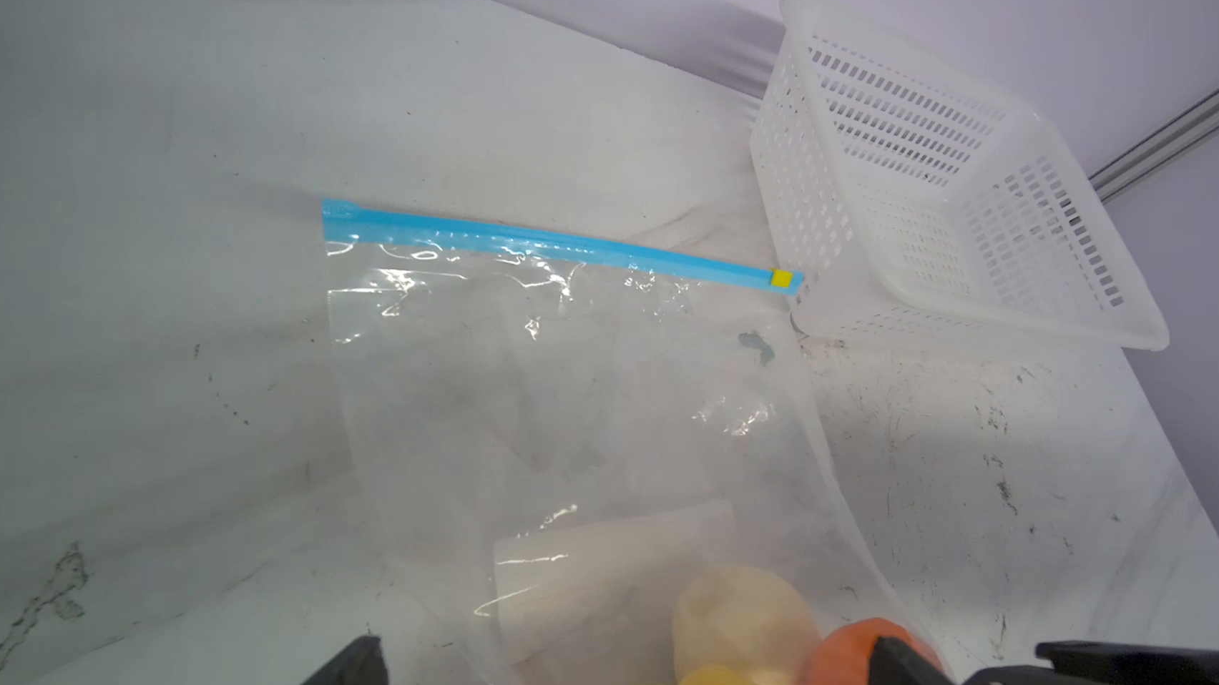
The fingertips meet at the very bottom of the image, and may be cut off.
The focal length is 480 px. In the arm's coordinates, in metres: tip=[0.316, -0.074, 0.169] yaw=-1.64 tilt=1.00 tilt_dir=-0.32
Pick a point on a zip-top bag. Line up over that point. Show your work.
Zip-top bag: pixel (553, 387)
Going straight down, the gripper lands at: (501, 671)
Offset right in the image ~ 0.012 m
Offset up in the image ~ 0.136 m
Image right, in the arm's axes = (cos(yaw), sin(yaw)) = (cos(-1.64), sin(-1.64)) = (-0.069, -0.998)
Image up, in the arm's axes = (-sin(yaw), cos(yaw)) = (0.998, -0.069)
Move = offset right * image right + offset up * image up = 0.012 * (-0.069, -0.998) + 0.136 * (0.998, -0.069) = (0.135, -0.021) m
New position = tip + move = (0.316, -0.074) + (0.135, -0.021) = (0.451, -0.095) m
Distance to move = sqrt(0.135**2 + (-0.021)**2) = 0.137 m
Lined up before the move (within 0.02 m)? 0.137 >= 0.02, so no
